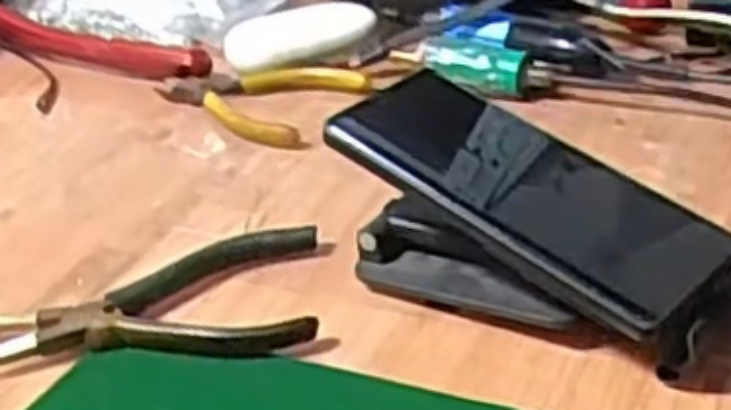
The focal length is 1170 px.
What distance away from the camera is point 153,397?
453mm

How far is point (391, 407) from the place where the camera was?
436 mm

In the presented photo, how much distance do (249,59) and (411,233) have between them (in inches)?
9.12

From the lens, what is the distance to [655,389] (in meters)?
0.426

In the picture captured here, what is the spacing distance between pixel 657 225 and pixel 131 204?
10.35 inches

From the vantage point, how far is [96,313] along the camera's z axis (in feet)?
1.584

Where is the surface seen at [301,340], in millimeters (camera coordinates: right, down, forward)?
(-25, 54, 465)

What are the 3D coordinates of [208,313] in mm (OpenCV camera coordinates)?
(-67, 46, 500)

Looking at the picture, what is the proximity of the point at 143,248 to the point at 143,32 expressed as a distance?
0.844ft

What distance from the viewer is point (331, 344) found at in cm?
46.9

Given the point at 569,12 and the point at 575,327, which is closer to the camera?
the point at 575,327

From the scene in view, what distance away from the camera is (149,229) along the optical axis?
22.00 inches

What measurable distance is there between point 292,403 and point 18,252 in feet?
0.617

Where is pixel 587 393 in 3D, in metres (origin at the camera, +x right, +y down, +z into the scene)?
(0.081, 0.069, 0.428)

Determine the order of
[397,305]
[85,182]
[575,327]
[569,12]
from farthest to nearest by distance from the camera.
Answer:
[569,12] → [85,182] → [397,305] → [575,327]

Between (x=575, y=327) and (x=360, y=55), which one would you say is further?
(x=360, y=55)

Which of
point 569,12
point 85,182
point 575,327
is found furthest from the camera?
point 569,12

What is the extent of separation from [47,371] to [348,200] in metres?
0.157

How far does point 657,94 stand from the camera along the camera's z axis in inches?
24.23

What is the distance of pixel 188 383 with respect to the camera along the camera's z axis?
1.498 feet

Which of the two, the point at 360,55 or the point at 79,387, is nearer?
the point at 79,387

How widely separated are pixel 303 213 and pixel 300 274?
4.4 centimetres

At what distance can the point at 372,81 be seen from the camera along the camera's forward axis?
66.9 centimetres
